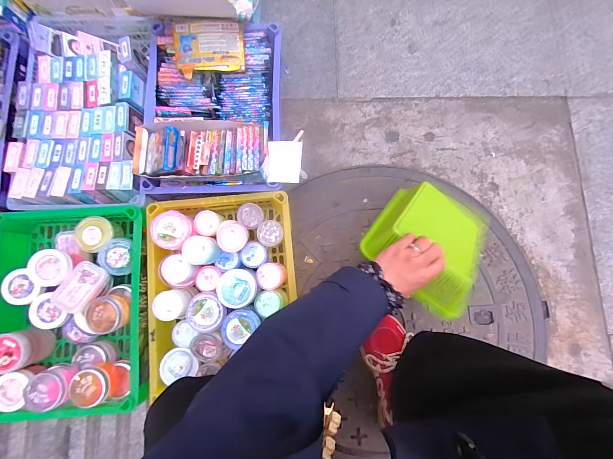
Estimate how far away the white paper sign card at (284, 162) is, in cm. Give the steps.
Opposite edges: (284, 140), (284, 183)
Actual size ~ 8.7 cm
Size in pixels = 183 - 140 = 43 px
Focal length ~ 290 px
Distance from the camera = focal length * actual size / size in pixels = 290 * 8.7 / 43 = 58.7 cm
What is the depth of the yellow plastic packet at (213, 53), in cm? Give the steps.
Opposite edges: (174, 49), (244, 49)
Actual size ~ 15.4 cm
Size in pixels = 244 - 174 = 70 px
Distance from the camera = focal length * actual size / size in pixels = 290 * 15.4 / 70 = 63.8 cm
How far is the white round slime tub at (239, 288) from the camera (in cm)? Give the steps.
Opposite edges: (216, 288), (258, 288)
Actual size ~ 8.0 cm
Size in pixels = 258 - 216 = 42 px
Distance from the camera = focal length * actual size / size in pixels = 290 * 8.0 / 42 = 55.2 cm
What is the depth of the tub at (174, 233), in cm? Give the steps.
Opposite edges: (149, 231), (194, 231)
Actual size ~ 8.8 cm
Size in pixels = 194 - 149 = 45 px
Distance from the camera = focal length * actual size / size in pixels = 290 * 8.8 / 45 = 56.7 cm
